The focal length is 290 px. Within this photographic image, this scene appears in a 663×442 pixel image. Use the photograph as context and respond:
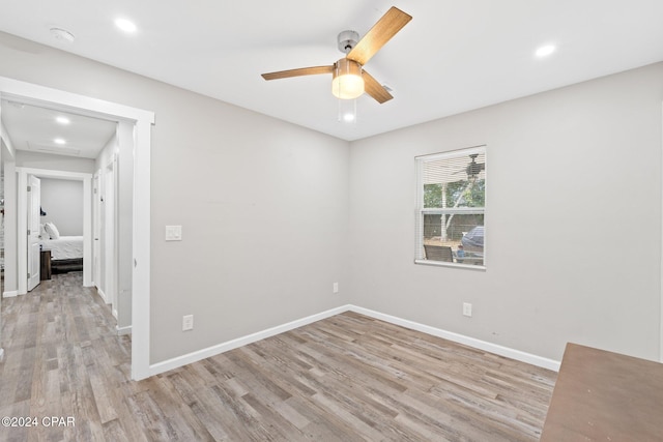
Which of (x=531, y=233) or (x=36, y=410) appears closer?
(x=36, y=410)

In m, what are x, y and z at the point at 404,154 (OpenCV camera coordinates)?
(0.92, -0.84, 3.68)

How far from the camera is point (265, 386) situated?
2.33 metres

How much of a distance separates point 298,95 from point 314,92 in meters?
0.17

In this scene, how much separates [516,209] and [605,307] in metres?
1.03

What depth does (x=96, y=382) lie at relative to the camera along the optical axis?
2355mm

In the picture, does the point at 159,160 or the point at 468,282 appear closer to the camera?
the point at 159,160

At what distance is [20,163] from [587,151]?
7963 millimetres

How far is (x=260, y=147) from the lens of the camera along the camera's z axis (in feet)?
10.7

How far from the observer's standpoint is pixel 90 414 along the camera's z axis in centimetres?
197

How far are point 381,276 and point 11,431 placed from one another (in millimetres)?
3422

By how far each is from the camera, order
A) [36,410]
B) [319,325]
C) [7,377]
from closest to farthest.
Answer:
1. [36,410]
2. [7,377]
3. [319,325]

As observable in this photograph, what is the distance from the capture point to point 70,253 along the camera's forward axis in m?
6.74

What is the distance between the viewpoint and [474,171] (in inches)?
125

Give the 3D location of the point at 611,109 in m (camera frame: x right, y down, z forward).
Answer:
(2.26, -0.90, 2.35)

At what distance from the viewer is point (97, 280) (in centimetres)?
516

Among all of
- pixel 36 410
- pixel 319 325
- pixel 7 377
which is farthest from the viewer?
pixel 319 325

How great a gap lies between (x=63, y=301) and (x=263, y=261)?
3694 millimetres

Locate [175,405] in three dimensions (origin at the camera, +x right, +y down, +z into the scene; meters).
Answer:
(-1.12, 1.32, 2.09)

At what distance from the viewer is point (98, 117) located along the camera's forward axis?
2.32 metres

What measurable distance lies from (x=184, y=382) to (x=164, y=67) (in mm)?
2532

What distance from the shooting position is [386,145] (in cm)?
387

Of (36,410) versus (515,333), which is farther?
(515,333)
